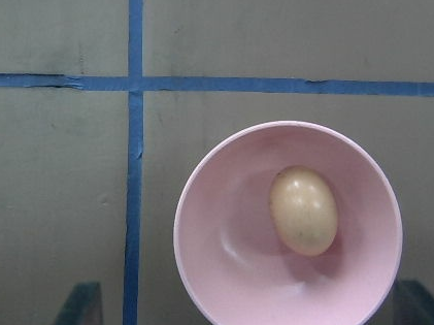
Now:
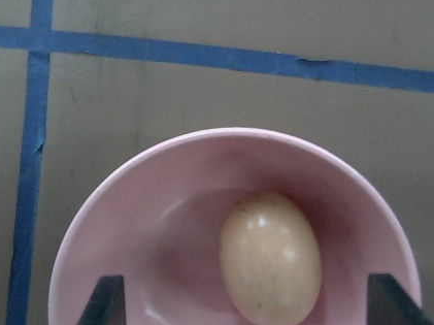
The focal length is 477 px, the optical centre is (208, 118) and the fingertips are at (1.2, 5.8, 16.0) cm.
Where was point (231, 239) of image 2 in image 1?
[277, 196]
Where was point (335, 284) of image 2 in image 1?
[346, 224]
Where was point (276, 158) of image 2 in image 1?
[302, 141]
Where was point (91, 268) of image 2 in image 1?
[193, 225]
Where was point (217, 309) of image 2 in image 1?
[269, 251]
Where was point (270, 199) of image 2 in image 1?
[300, 169]
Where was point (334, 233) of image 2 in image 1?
[342, 189]
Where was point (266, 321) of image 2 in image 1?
[304, 247]
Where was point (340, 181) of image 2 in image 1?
[343, 149]
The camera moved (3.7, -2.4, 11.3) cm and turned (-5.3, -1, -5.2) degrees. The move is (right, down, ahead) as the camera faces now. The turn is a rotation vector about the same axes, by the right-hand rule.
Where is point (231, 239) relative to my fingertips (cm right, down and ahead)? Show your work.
Same point in image 1: (277, 196)
Lens distortion: small
Without the rotation = (277, 196) rotated by (5.3, 1, 5.2) degrees = (279, 158)
Parallax in y = 158 - 239 = -81 px
Pixels from centre = 158 - 118 = 40 px
Depth = (focal length * move down - pixels from centre * move ahead) / parallax = (477 * (-2.4) - 40 * 11.3) / (-81) = (-1144.8 - 452) / (-81) = -1596.8 / (-81) = 19.7 cm
Right of the camera = (x - centre x) * depth / focal length = (231 - 208) * 19.7 / 477 = 0.9 cm
Down from the camera = (y - centre y) * depth / focal length = (239 - 118) * 19.7 / 477 = 5.0 cm
From the fingertips = (right, down, depth) - fingertips = (0.9, 5.0, 19.7) - (1.2, 5.8, 16.0) = (-0.3, -0.8, 3.7) cm
Between the fingers? no
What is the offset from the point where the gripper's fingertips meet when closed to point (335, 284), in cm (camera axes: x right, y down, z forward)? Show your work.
Same point in image 1: (346, 224)
Lens distortion: small
Without the rotation = (346, 224) rotated by (5.3, 1, 5.2) degrees = (345, 191)
Parallax in y = 191 - 284 = -93 px
Pixels from centre = 191 - 118 = 73 px
Depth = (focal length * move down - pixels from centre * move ahead) / parallax = (477 * (-2.4) - 73 * 11.3) / (-93) = (-1144.8 - 824.9) / (-93) = -1969.7 / (-93) = 21.2 cm
Right of the camera = (x - centre x) * depth / focal length = (335 - 208) * 21.2 / 477 = 5.6 cm
Down from the camera = (y - centre y) * depth / focal length = (284 - 118) * 21.2 / 477 = 7.4 cm
From the fingertips = (right, down, depth) - fingertips = (5.6, 7.4, 21.2) - (1.2, 5.8, 16.0) = (4.4, 1.6, 5.2) cm
Between the fingers? no
